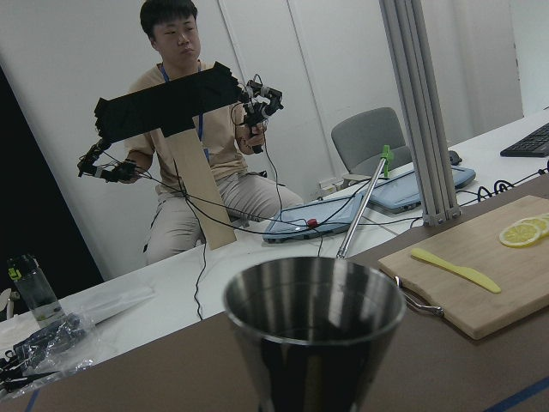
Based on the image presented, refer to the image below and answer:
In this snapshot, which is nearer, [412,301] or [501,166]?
[412,301]

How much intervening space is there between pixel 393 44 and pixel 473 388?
53.2 cm

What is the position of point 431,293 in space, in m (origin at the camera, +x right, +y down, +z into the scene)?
(0.220, 0.121, 0.562)

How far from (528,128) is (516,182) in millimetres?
556

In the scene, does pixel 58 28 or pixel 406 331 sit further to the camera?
pixel 58 28

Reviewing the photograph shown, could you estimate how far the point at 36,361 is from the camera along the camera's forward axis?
0.869m

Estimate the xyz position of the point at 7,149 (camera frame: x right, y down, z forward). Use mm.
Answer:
(-1431, -312, 2123)

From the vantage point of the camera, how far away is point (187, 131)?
4.019ft

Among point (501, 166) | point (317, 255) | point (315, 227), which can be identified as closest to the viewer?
point (317, 255)

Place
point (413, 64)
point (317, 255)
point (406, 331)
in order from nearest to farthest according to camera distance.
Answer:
point (406, 331)
point (413, 64)
point (317, 255)

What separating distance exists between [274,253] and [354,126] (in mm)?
1243

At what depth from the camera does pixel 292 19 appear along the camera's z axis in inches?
99.44

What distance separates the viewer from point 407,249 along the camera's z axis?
696mm

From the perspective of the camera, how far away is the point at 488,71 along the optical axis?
96.11 inches

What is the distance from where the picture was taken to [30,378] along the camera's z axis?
2.725 ft

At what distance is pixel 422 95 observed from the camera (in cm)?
70.0

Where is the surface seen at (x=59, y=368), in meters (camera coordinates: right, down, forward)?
(-0.464, 0.346, 0.857)

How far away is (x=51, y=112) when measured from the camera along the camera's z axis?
2.241m

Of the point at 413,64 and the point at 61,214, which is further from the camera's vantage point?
the point at 61,214

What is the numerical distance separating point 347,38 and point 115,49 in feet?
4.826

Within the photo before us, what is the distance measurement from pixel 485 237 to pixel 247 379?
44.2 cm

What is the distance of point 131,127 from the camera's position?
1.177 metres

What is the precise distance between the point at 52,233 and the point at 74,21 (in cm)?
118.4
